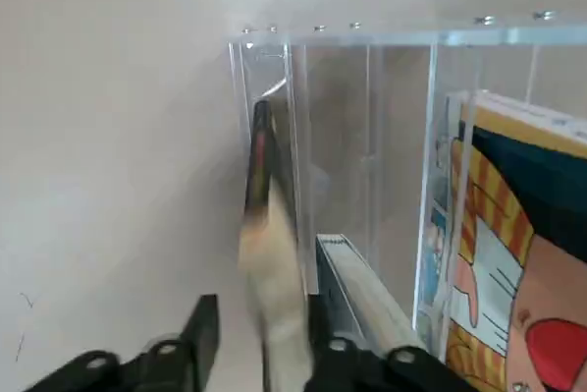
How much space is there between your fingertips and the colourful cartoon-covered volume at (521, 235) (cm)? about 9.7cm
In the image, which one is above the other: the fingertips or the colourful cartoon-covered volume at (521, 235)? the colourful cartoon-covered volume at (521, 235)
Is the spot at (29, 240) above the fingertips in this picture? yes
